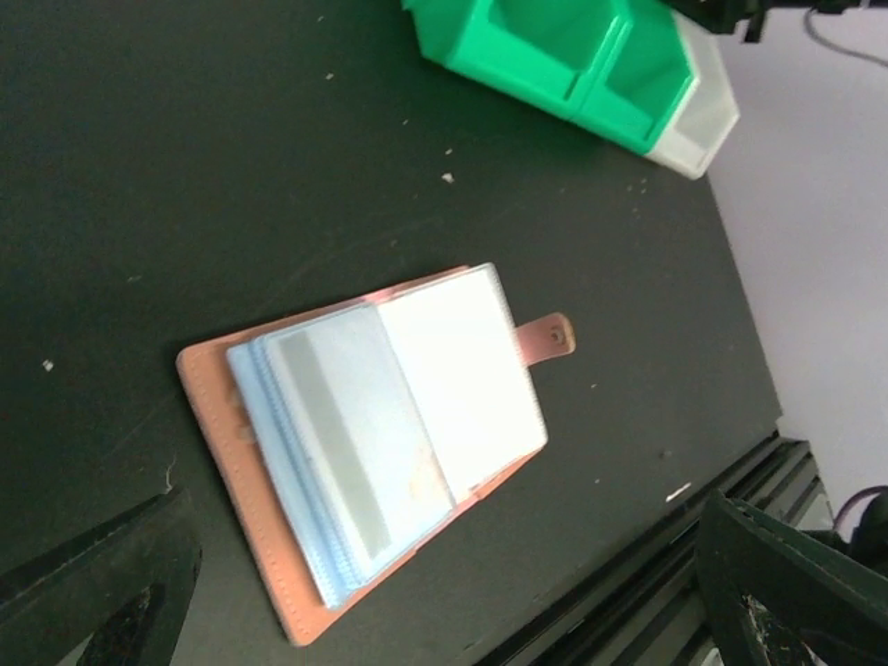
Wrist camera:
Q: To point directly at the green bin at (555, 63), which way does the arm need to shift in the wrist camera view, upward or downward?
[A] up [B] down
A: [A] up
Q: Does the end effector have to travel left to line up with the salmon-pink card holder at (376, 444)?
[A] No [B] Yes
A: [B] Yes
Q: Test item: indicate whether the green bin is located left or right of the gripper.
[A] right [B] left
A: [A] right
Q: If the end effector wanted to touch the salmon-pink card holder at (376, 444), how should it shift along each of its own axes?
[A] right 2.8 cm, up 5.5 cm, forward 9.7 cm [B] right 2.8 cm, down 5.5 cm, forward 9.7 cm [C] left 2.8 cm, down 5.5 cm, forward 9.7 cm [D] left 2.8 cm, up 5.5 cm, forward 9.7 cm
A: [C] left 2.8 cm, down 5.5 cm, forward 9.7 cm
